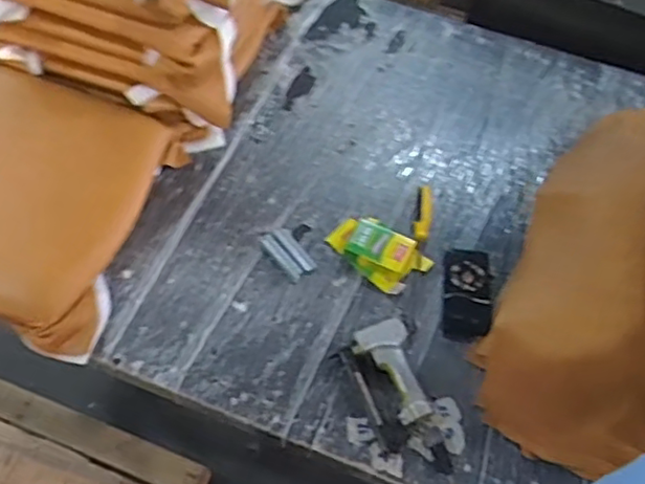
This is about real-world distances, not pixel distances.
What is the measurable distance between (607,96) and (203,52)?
843mm

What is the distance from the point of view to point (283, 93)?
138.2cm

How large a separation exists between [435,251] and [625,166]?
357 mm

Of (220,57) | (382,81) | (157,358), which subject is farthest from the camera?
(382,81)

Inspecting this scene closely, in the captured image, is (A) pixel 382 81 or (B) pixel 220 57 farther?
(A) pixel 382 81

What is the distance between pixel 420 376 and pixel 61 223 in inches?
27.26

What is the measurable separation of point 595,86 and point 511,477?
853 mm

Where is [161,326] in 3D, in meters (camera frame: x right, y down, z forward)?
(-0.267, 0.140, 1.093)

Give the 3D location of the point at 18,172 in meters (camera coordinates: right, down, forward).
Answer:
(-0.546, -0.125, 1.182)

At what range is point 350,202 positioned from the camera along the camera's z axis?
1.24m

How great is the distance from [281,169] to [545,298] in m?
0.55

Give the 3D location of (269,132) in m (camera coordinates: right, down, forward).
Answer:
(-0.107, -0.221, 1.329)

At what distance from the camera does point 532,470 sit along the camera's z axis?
39.13 inches

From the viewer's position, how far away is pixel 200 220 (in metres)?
1.20

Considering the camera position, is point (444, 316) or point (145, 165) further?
point (145, 165)

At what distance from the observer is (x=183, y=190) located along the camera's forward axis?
48.42 inches

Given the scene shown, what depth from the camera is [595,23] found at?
140.5 cm

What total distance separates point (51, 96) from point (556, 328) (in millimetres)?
972

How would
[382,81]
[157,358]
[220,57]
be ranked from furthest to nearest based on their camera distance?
[382,81] > [220,57] > [157,358]

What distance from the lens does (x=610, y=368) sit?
931mm

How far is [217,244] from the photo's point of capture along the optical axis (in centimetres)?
118.4

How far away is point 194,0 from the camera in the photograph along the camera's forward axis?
3.494 ft

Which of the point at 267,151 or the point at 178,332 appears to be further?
the point at 267,151
